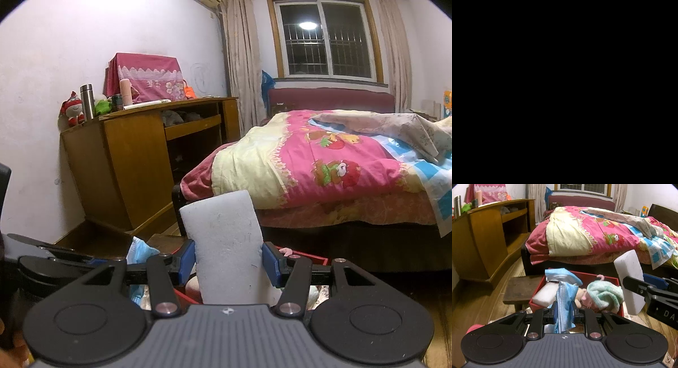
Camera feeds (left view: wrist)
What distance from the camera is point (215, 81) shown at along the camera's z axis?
2360 millimetres

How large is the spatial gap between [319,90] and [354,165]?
93.44 inches

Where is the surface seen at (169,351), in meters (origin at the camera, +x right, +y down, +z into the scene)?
(-0.014, 0.036, 0.039)

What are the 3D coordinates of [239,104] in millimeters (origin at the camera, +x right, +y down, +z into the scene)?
(146, -1197, 2546)

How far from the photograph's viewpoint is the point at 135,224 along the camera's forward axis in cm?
87.1

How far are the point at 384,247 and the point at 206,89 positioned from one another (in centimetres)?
231.5

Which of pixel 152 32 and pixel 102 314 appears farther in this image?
pixel 152 32

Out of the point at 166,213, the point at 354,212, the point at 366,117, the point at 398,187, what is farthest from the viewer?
the point at 166,213

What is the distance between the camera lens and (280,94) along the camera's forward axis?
2.410 meters

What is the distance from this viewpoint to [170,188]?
3.511 feet

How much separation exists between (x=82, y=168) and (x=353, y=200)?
3.562ft

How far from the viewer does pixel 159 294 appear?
6.4 centimetres

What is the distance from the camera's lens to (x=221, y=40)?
92.23 inches

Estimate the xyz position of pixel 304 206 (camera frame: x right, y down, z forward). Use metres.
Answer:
(0.168, 0.019, 0.444)

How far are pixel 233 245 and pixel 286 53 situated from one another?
315.1 centimetres

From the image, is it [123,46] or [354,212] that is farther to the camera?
[123,46]

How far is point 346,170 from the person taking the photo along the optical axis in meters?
0.389

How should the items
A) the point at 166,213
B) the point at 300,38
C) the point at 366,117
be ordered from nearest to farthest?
1. the point at 366,117
2. the point at 166,213
3. the point at 300,38

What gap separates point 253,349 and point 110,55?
1.554m

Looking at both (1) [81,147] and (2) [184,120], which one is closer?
(1) [81,147]

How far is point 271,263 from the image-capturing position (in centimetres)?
11.1

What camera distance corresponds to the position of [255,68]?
2.351 m

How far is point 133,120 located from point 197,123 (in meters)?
0.485
